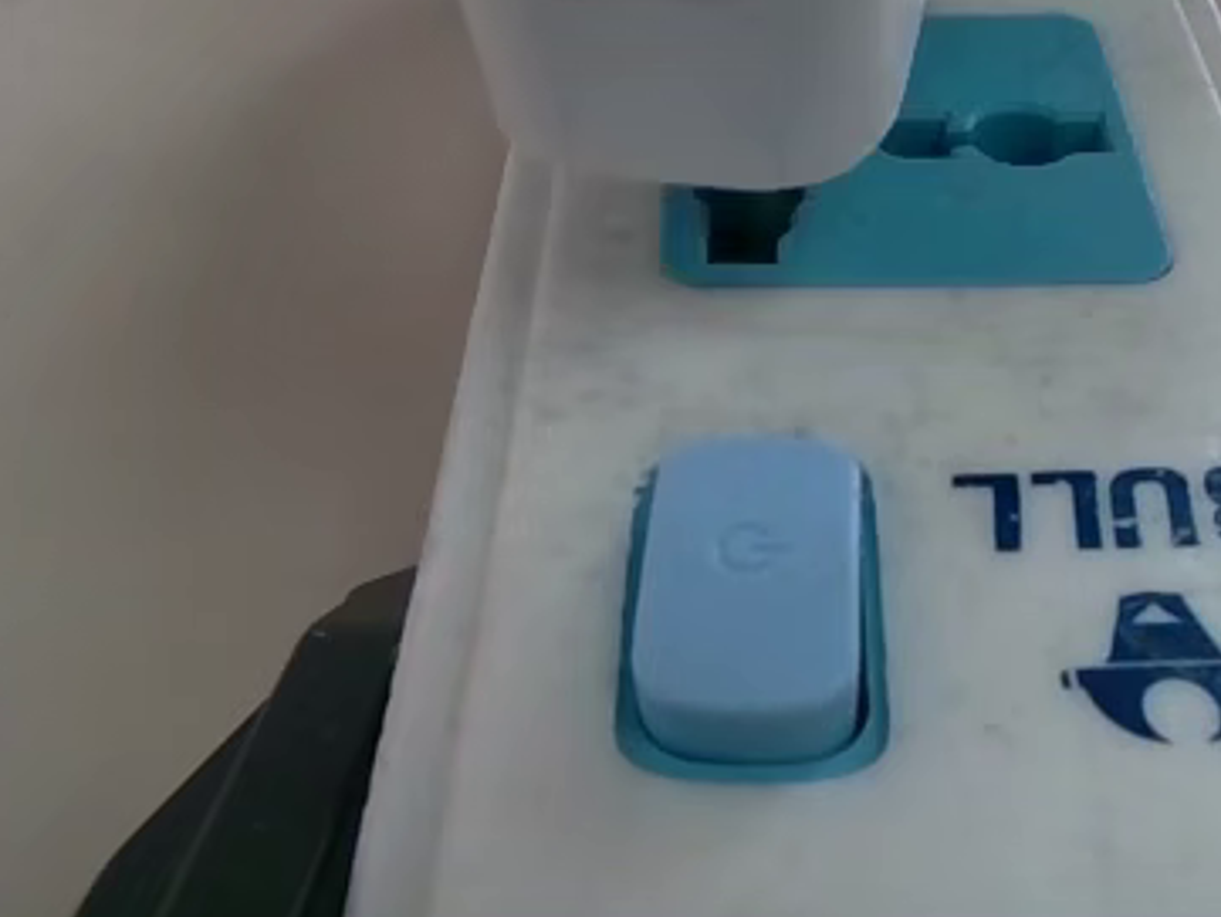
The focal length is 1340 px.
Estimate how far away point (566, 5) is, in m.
0.070
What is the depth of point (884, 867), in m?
0.062
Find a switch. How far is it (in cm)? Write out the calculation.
Pixel: (749, 607)
Edges: (745, 438), (745, 763)
Span in pixels = 763 - 438 = 325 px
True span: about 1.7 cm
Distance from the camera = focal length * true span / span in pixels = 1340 * 1.7 / 325 = 7.0 cm
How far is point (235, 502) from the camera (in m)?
0.118
